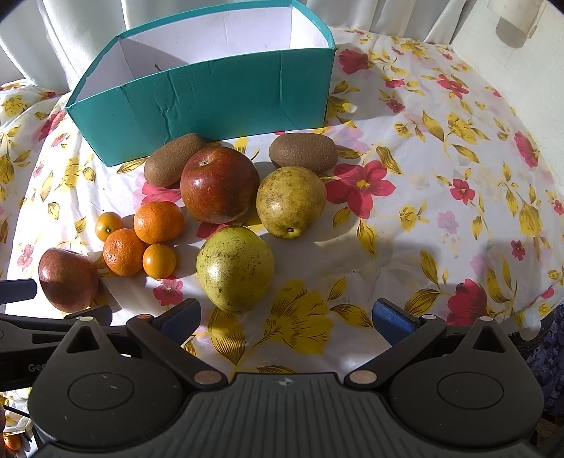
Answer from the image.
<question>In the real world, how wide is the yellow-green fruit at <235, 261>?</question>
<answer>Approximately 55 mm.</answer>
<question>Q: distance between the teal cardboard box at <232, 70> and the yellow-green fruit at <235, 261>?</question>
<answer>Approximately 167 mm.</answer>
